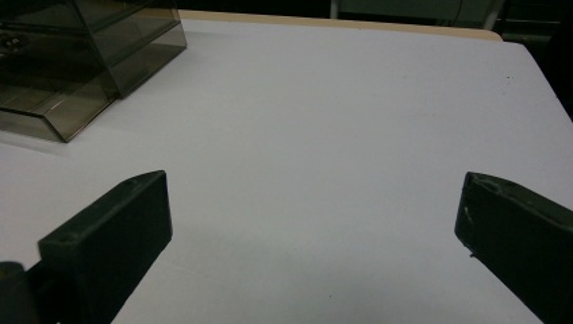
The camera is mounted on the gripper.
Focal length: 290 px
<question>What's the distance to the spot at pixel (88,103) from the camera position? Roughly is fine.</question>
<answer>Roughly 277 millimetres.</answer>
<question>What's the distance to the spot at pixel (199,285) from the camera position? Roughly is fine.</question>
<answer>Roughly 164 millimetres.</answer>
<question>What's the distance to the spot at pixel (268,26) from the camera position? Roughly is fine.</question>
<answer>Roughly 434 millimetres.</answer>
<question>What's the distance to the spot at pixel (210,203) from the camera position? Roughly is fine.</question>
<answer>Roughly 205 millimetres.</answer>
<question>What's the distance to the spot at pixel (76,18) from the camera position? Roughly is fine.</question>
<answer>Roughly 253 millimetres.</answer>
